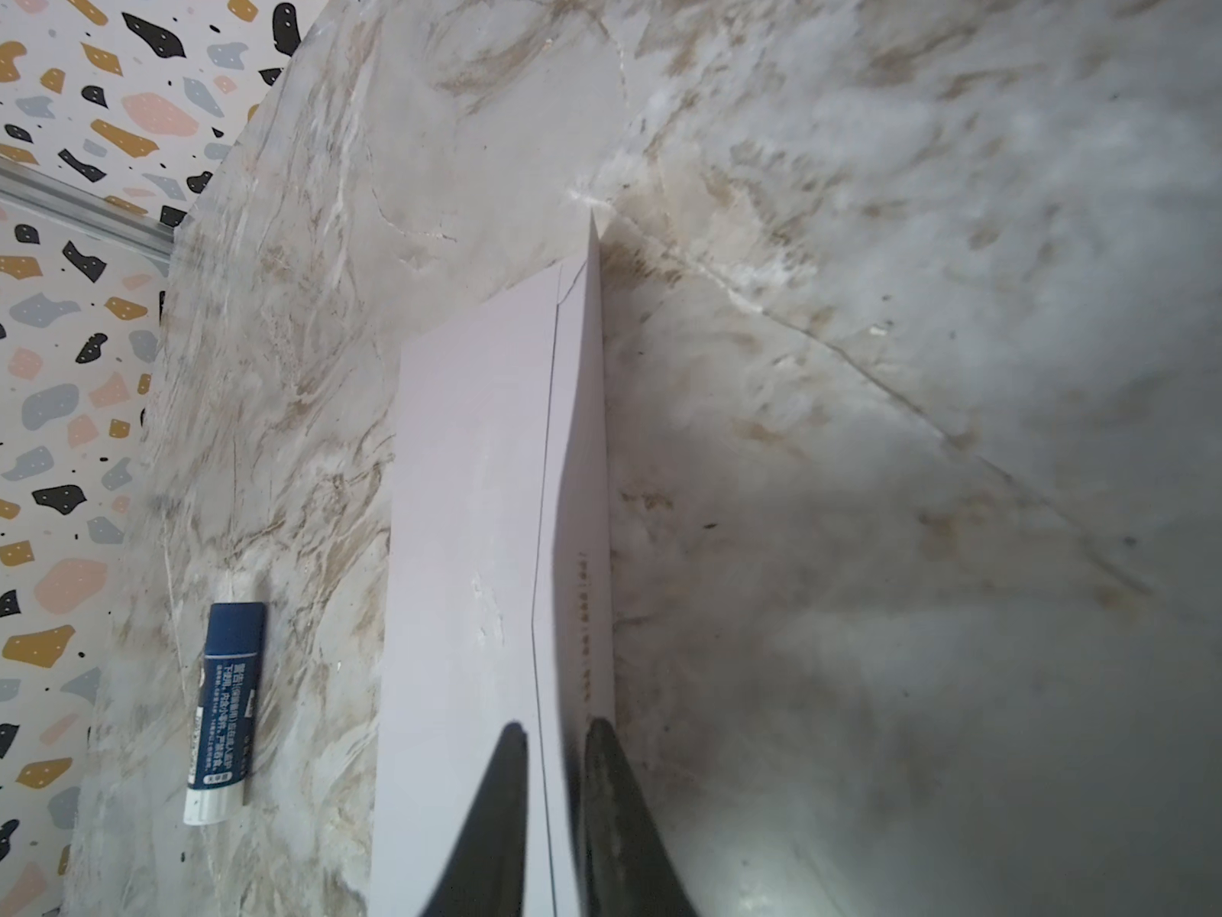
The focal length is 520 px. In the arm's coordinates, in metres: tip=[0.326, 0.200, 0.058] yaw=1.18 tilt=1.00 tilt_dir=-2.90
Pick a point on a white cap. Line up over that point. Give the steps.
White cap: pixel (213, 807)
Spot straight below the gripper: (668, 715)
Gap right in the picture ≈ -0.246 m
Gap up in the picture ≈ -0.061 m
Picture right, in the arm's axes = (cos(yaw), sin(yaw)) = (cos(1.18), sin(1.18)) = (0.381, 0.925)
Picture up, in the arm's axes = (-sin(yaw), cos(yaw)) = (-0.925, 0.381)
Move = gap right · picture right + gap up · picture up = -0.246 · (0.381, 0.925) + (-0.061) · (-0.925, 0.381) = (-0.037, -0.251) m
New position = tip + move = (0.326, 0.200) + (-0.037, -0.251) = (0.289, -0.051) m
Distance to move = √((-0.037)² + (-0.251)²) = 0.254 m
Lined up to begin with (within 0.02 m)? 0.254 ≥ 0.02, so no
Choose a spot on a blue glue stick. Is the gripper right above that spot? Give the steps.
Blue glue stick: pixel (239, 619)
Spot straight below the gripper: (668, 715)
Gap right in the picture ≈ -0.243 m
Gap up in the picture ≈ 0.021 m
Picture right, in the arm's axes = (cos(yaw), sin(yaw)) = (cos(1.18), sin(1.18)) = (0.381, 0.925)
Picture up, in the arm's axes = (-sin(yaw), cos(yaw)) = (-0.925, 0.381)
Move = gap right · picture right + gap up · picture up = -0.243 · (0.381, 0.925) + 0.021 · (-0.925, 0.381) = (-0.112, -0.217) m
New position = tip + move = (0.326, 0.200) + (-0.112, -0.217) = (0.214, -0.017) m
Distance to move = √((-0.112)² + (-0.217)²) = 0.244 m
Lined up (within 0.02 m)? 0.244 ≥ 0.02, so no
